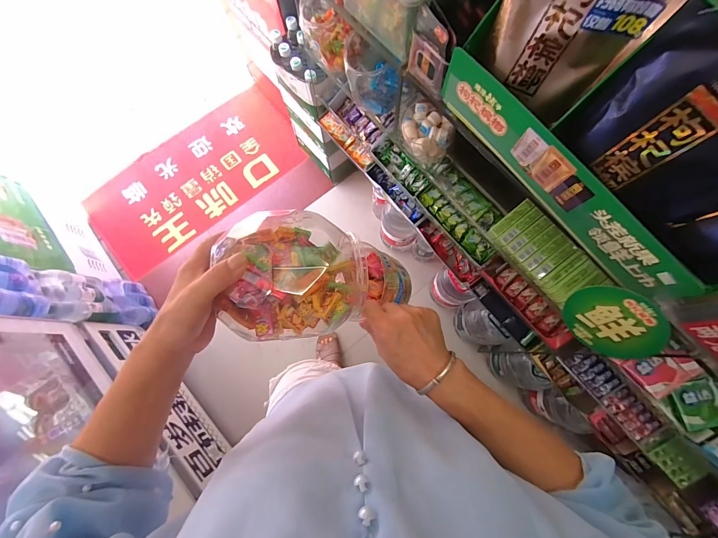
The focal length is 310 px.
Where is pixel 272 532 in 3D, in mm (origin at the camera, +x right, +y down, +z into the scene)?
(-44, 133, 158)

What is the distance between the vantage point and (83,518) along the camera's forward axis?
0.24 meters

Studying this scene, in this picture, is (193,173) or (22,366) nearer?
(22,366)

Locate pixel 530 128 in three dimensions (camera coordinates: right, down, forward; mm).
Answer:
(216, -177, 393)

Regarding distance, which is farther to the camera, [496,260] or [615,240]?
[496,260]

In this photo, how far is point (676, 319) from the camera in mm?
410

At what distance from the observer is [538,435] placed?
304 millimetres

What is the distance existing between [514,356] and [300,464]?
101.2cm

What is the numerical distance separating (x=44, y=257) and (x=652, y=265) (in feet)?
5.43

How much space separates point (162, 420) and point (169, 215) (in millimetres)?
1632

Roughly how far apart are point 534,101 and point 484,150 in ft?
0.30

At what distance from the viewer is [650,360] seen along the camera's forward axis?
0.53m

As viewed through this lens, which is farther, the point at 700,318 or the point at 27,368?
the point at 27,368

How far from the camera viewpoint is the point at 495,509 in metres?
0.19

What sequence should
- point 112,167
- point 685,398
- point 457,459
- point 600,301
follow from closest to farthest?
point 457,459 < point 600,301 < point 685,398 < point 112,167

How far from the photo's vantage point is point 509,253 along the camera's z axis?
23.40 inches

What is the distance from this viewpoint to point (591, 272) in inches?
21.76

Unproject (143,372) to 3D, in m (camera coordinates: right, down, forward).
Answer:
(-0.188, 0.091, 0.273)

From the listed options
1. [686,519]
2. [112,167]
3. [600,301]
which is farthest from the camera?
[112,167]

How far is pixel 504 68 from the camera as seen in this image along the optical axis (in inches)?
15.73

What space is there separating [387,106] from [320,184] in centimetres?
86.2

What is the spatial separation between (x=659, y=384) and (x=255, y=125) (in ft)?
6.20

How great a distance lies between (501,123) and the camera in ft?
1.40
